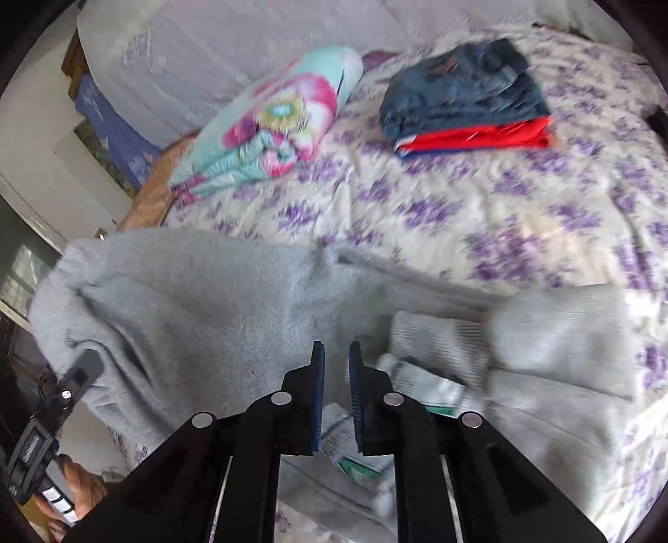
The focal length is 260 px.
**Tell me how far into the scene point (368, 282) sits, measured from the camera.
A) 0.312 m
B) 0.208 m**
B

**How far back from the lens is point (494, 399)?
A) 0.027 m
B) 0.112 m
C) 0.055 m**
B

**Depth reading at point (371, 380)?
A) 0.092 m
B) 0.060 m**
A

**What is the true 3D distance from point (447, 166) to point (494, 399)?
A) 0.259 m
B) 0.497 m**
A

**When you look at this picture and think about how far things are from the camera, which would you say is nearer, point (287, 75) or point (447, 166)?
A) point (447, 166)
B) point (287, 75)**
A

**does point (451, 106) exceed 0.09 m in distance from the camera
A) No
B) Yes**
B

**Report the depth value at point (413, 265).
A) 0.222 m
B) 0.058 m
C) 0.113 m**
A

**What's the as-the-crow-flies distance from point (371, 380) to point (451, 106)?
A) 0.147 m
B) 0.654 m
C) 0.310 m**
C

